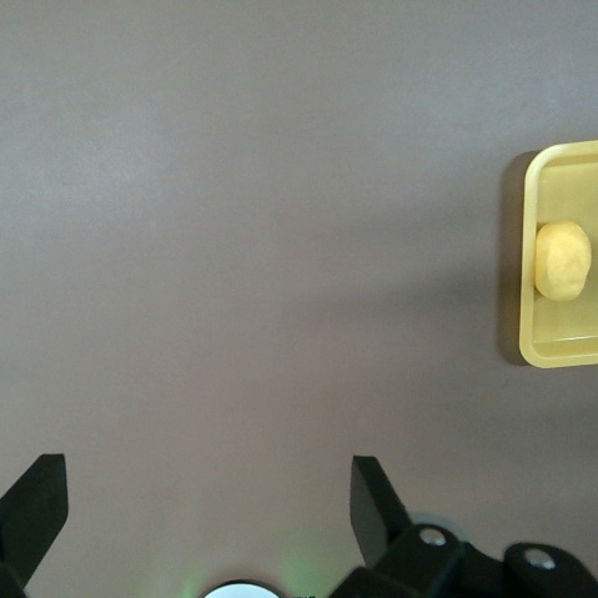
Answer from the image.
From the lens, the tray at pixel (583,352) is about 23.1 inches away.
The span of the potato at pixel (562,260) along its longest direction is 3.6 inches.
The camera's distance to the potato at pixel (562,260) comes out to 21.2 inches.
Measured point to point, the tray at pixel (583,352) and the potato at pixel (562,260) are 5.2 inches apart.
